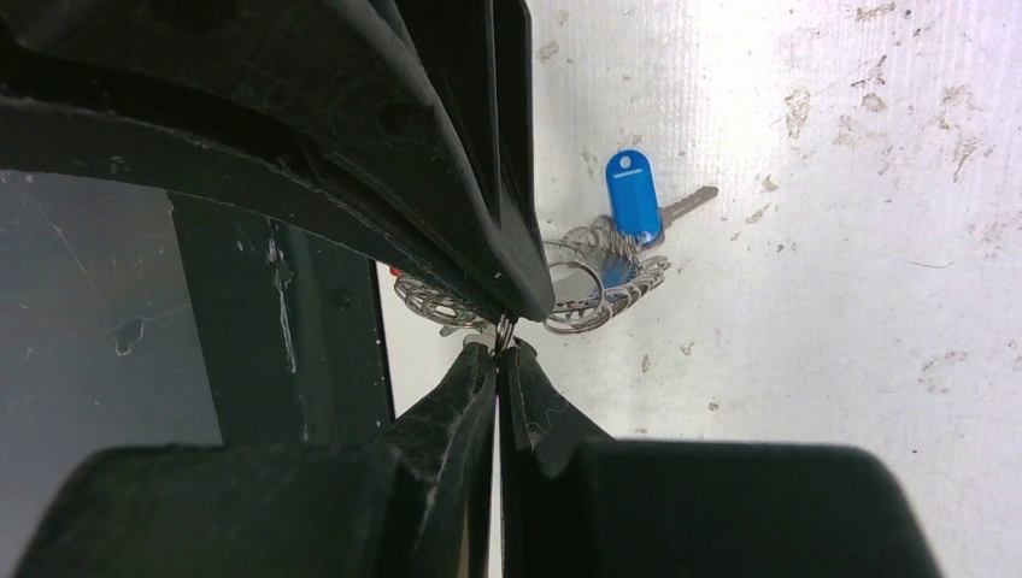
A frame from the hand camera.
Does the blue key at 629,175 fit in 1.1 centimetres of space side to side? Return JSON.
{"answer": false}

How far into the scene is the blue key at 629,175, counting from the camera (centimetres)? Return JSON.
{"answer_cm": 26.2}

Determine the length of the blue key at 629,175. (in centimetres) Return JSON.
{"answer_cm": 4.9}

